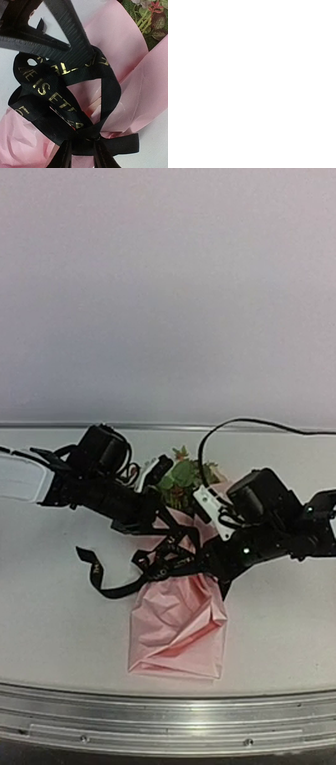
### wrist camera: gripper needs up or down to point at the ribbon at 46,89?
Needs to go up.

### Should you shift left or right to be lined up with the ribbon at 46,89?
Left for the ribbon at 46,89.

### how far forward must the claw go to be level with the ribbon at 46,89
Around 1.3 centimetres forward.

